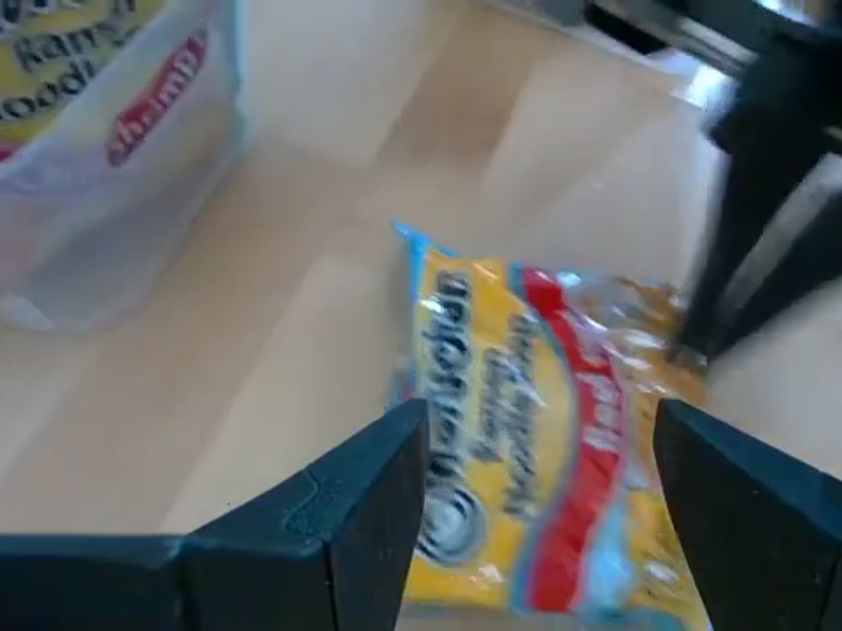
1. Which border of the frame, right or left, lies furthest from the yellow packet located at (16, 53)?
Right
2. If pixel rows were numbered from the bottom of the photo upward, which of the yellow packet located at (16, 53) or the Maruchan noodle packet located at (539, 368) would sit on a lower-numbered row?
The Maruchan noodle packet
3. To keep the yellow packet located at (16, 53) from colliding with the Maruchan noodle packet located at (539, 368), which sideways direction in the image should it not be moved, right or left?
Right
4. If the picture were mirrored top-to-bottom, would the yellow packet located at (16, 53) then sit nearer the bottom edge than the Maruchan noodle packet located at (539, 368)?
Yes
